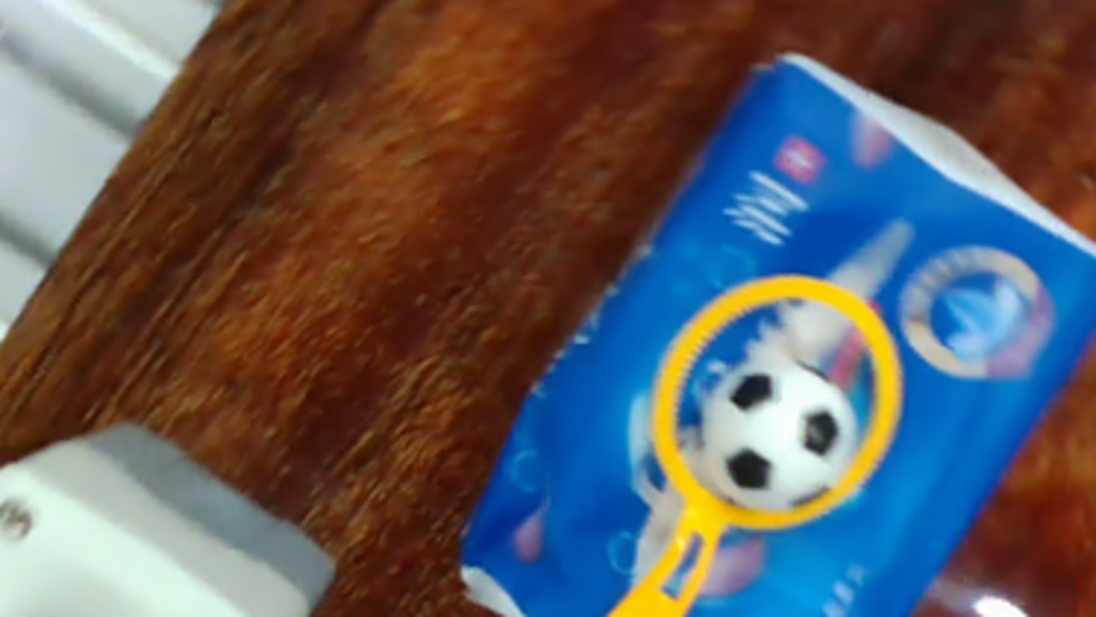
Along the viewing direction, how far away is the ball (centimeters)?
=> 29.0 cm
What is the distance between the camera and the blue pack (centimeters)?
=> 29.8 cm
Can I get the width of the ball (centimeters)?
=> 3.4 cm
